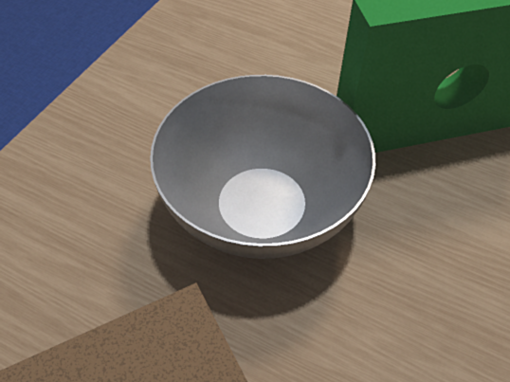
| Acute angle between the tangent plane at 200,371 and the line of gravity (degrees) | 90 |
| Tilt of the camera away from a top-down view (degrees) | 37 |
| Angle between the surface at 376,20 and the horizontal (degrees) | 1 |
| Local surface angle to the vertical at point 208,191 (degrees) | 56 |
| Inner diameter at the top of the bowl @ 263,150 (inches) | 5 |
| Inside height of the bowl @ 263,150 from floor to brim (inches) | 2 |
